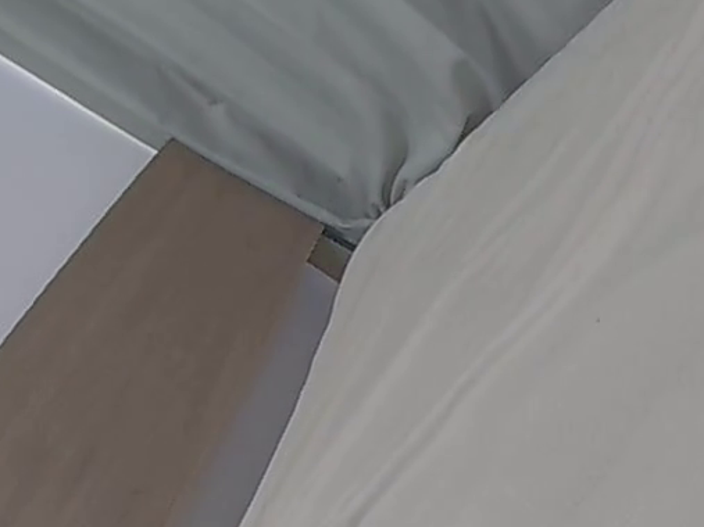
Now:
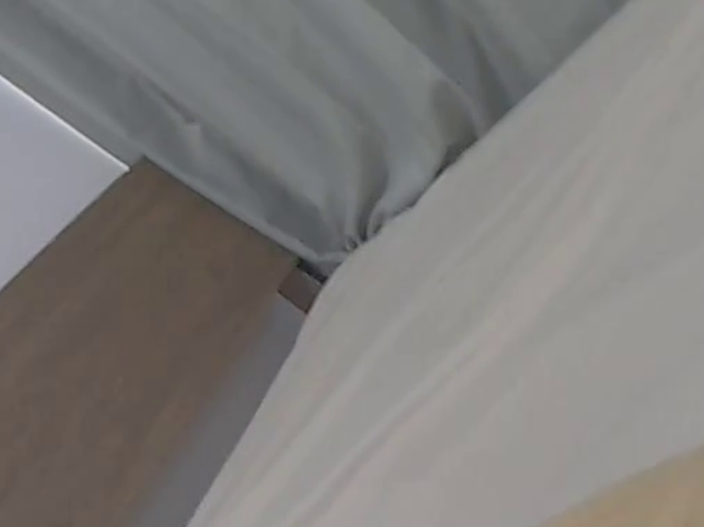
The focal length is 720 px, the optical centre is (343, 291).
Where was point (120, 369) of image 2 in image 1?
[176, 340]
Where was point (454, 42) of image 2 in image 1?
[469, 21]
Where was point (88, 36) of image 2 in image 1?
[113, 27]
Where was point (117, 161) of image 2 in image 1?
[145, 145]
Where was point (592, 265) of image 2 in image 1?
[648, 223]
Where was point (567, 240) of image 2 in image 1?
[618, 202]
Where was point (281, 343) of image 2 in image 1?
[319, 307]
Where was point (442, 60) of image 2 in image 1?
[459, 38]
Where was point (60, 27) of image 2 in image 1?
[84, 19]
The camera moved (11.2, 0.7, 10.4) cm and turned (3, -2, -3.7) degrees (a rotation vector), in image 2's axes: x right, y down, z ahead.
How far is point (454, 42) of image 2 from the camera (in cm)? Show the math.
Match in image 1: (469, 21)
Lens distortion: too large to triangulate
Depth ≈ 109.2 cm
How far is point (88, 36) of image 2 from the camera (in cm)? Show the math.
Match in image 1: (113, 27)
Lens distortion: too large to triangulate
Depth ≈ 131.5 cm
